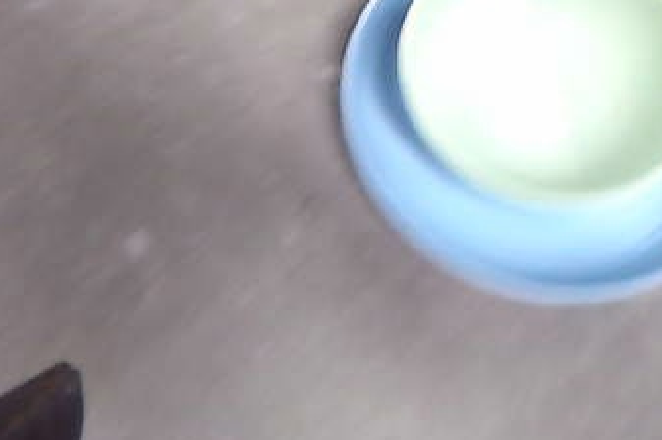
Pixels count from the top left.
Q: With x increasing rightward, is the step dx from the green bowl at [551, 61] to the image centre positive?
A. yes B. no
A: B.
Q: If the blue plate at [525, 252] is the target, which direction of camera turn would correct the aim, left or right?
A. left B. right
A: B.
